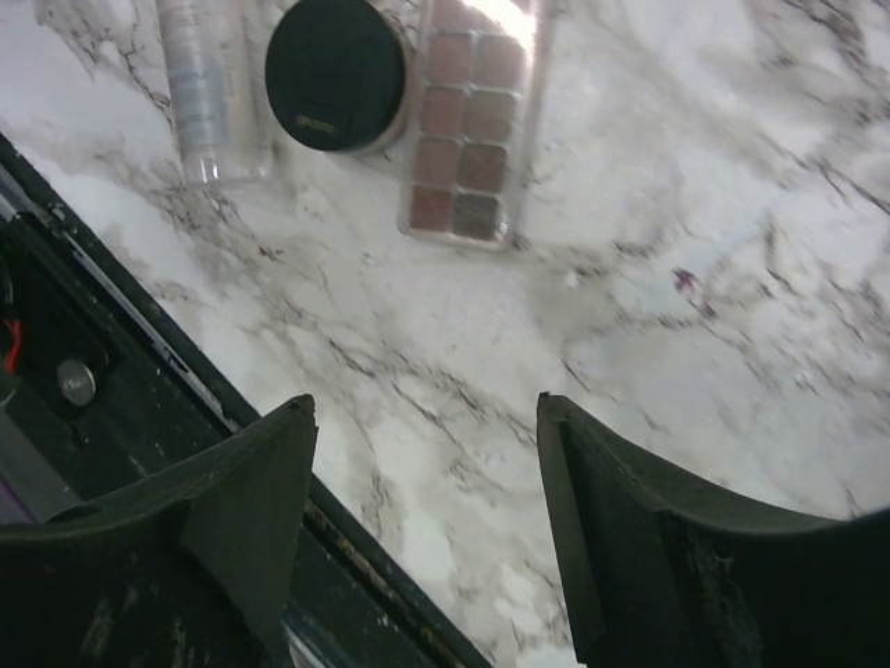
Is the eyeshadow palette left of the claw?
no
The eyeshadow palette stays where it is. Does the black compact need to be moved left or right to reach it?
right
